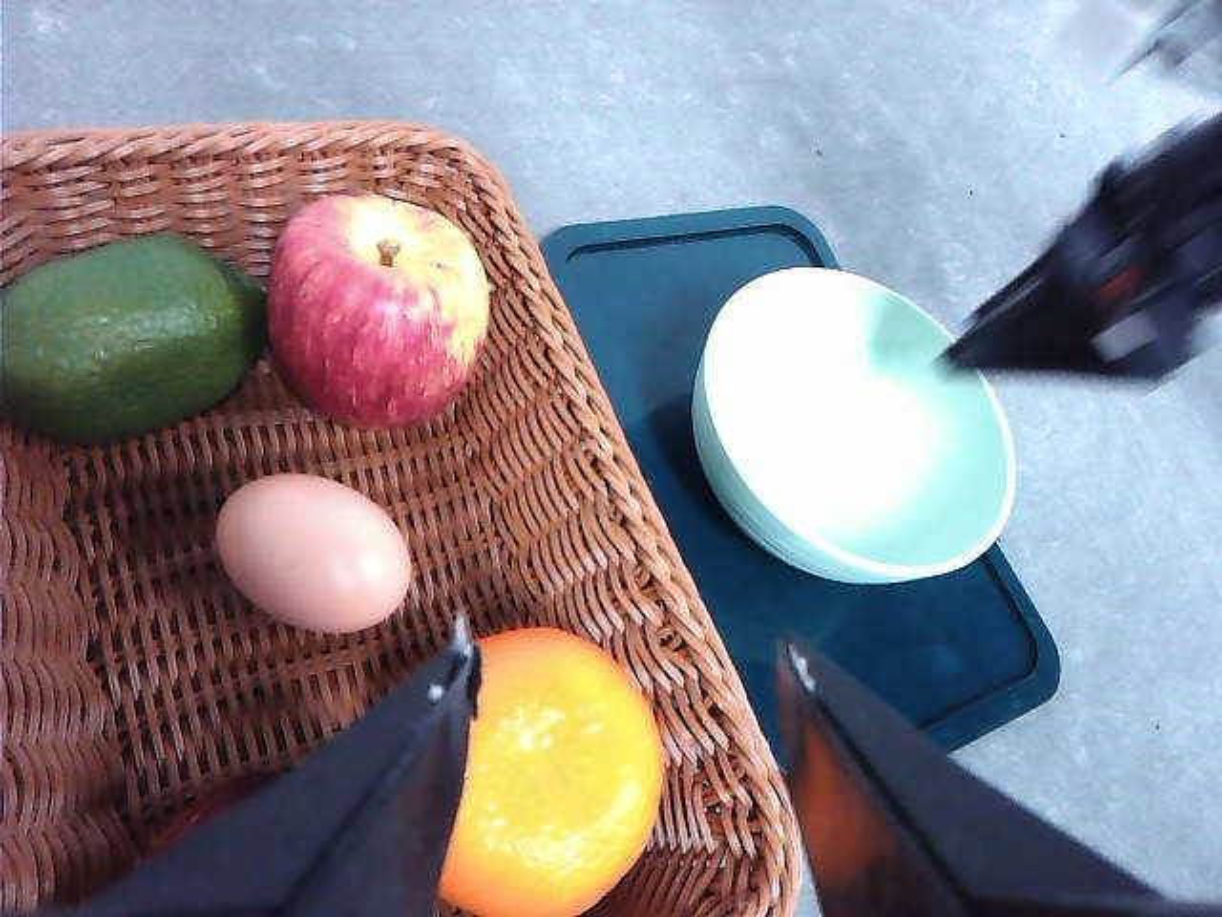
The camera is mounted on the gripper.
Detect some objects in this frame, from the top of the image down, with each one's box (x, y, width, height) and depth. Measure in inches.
- brown wicker basket: [0, 122, 800, 795], 10.1 in
- red apple: [267, 195, 222, 233], 10.4 in
- dark blue tray: [542, 206, 518, 543], 14.9 in
- green avocado: [0, 233, 267, 210], 9.8 in
- white bowl: [693, 267, 323, 316], 15.6 in
- pink egg: [216, 474, 195, 158], 9.9 in
- orange fruit: [441, 629, 223, 288], 9.0 in

